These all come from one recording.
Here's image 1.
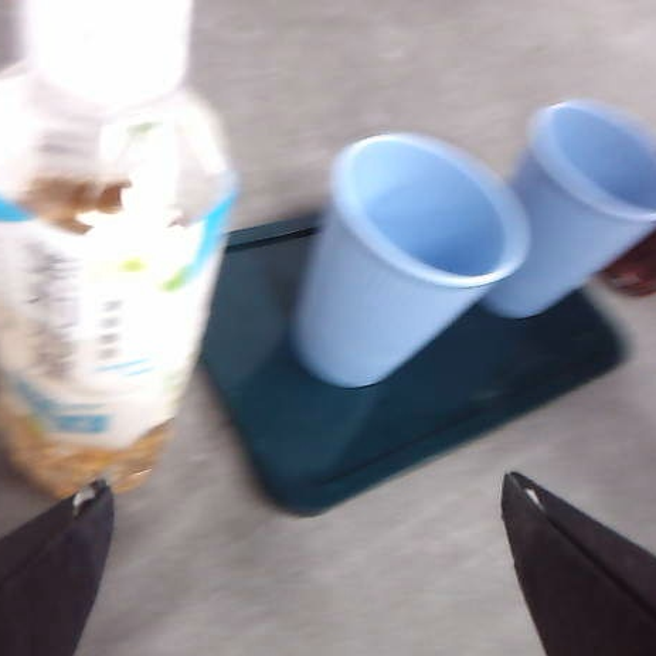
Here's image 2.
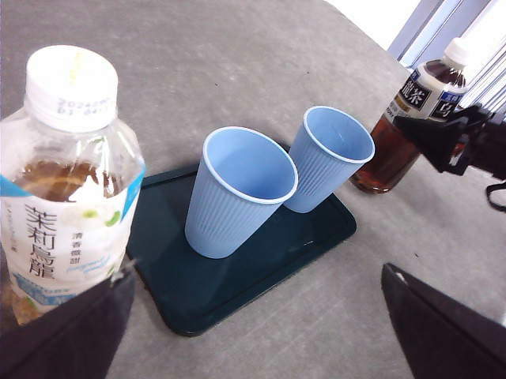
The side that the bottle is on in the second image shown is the right.
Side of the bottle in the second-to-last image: left.
